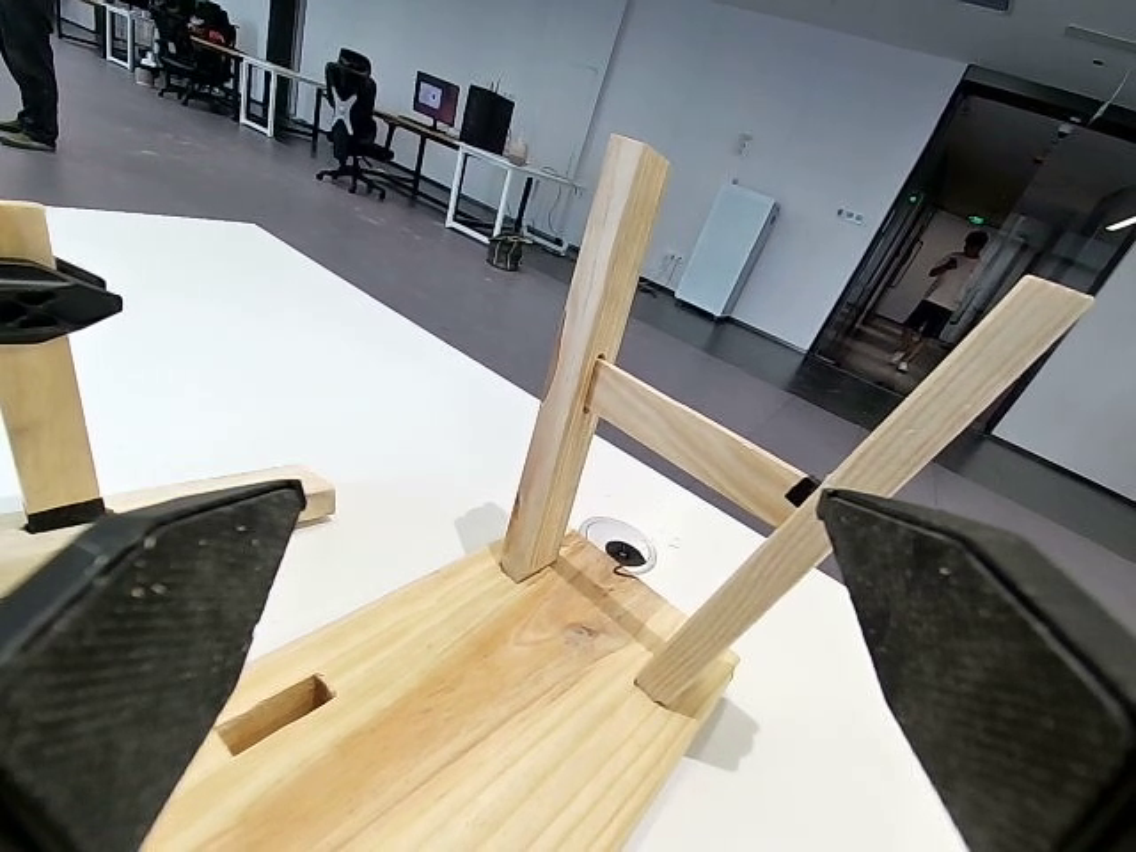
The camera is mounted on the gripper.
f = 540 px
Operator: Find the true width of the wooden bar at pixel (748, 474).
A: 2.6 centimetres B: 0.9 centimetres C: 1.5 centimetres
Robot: A
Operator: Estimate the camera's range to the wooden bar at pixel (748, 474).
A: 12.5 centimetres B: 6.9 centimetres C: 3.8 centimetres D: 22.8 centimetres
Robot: D
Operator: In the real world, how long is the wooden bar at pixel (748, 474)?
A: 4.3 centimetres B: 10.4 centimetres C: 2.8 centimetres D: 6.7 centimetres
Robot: B
